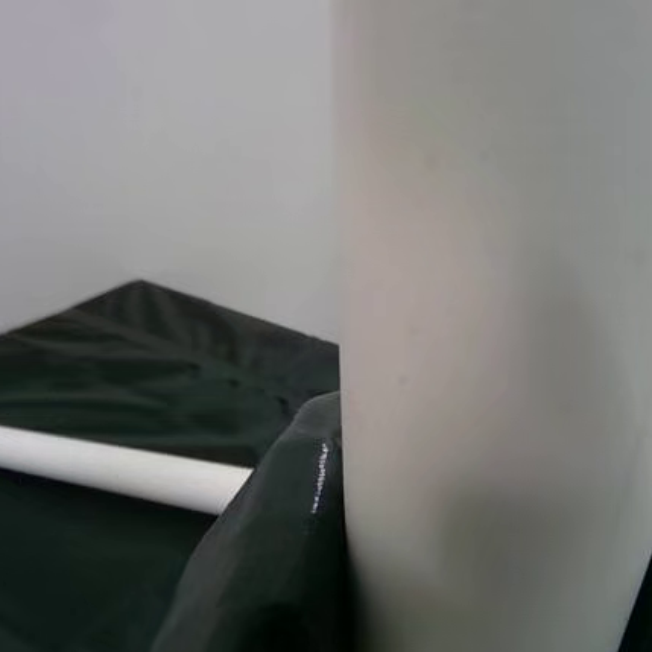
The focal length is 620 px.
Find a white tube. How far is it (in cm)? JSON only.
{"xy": [192, 485], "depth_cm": 35.7}
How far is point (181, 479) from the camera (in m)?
0.36
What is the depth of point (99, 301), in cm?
59.5
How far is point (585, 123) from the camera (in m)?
0.05
